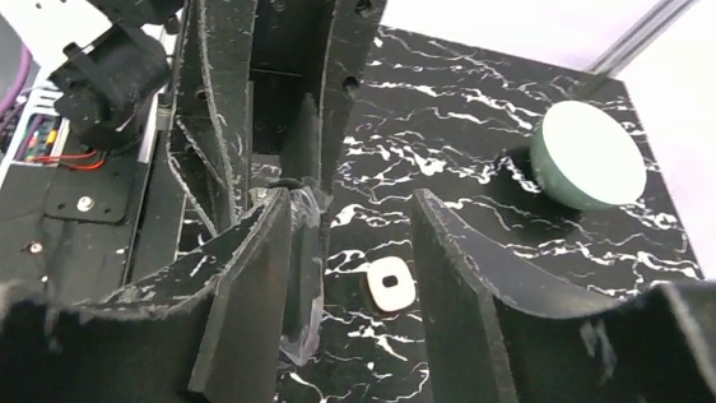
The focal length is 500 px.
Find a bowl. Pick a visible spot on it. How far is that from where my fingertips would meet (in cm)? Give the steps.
Where the fingertips would meet: at (346, 198), depth ≈ 14.9 cm
Bowl: at (586, 160), depth ≈ 65.9 cm
Forward = object depth - fingertip depth = 65.9 - 14.9 = 51.0 cm
Right of the fingertips ≈ 31.2 cm
Down from the fingertips ≈ 1.7 cm
Straight-line distance = √(forward² + right² + down²) = √(51.0² + 31.2² + 1.7²) = 59.8 cm
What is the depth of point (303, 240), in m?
0.18
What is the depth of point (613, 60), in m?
0.88
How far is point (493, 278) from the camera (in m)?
0.08
